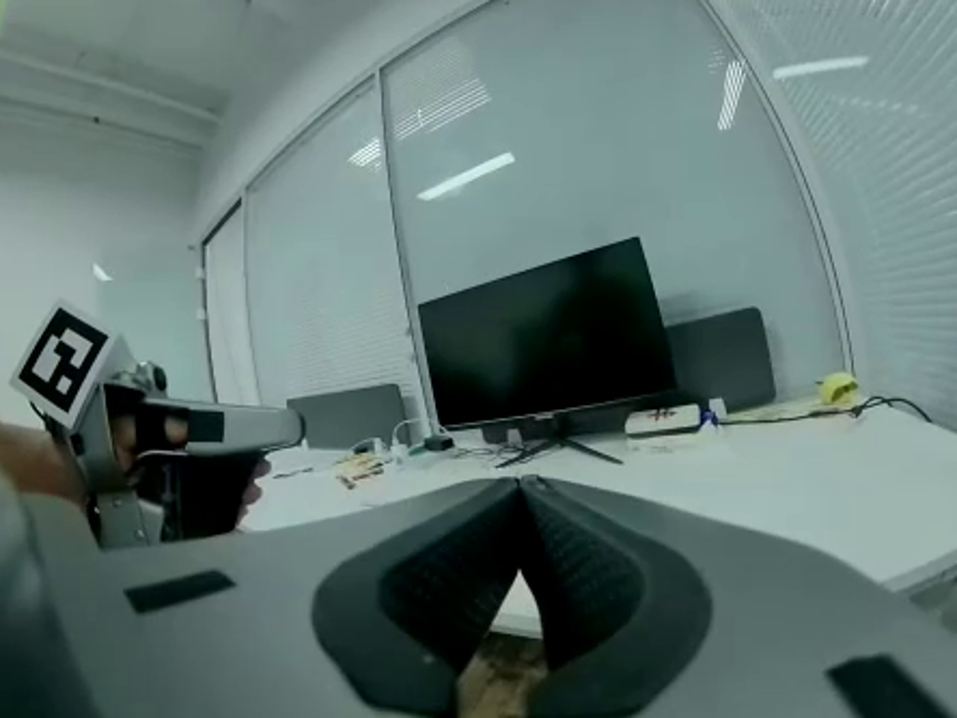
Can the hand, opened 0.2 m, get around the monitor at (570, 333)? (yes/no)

no

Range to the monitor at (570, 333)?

about 75.0 cm

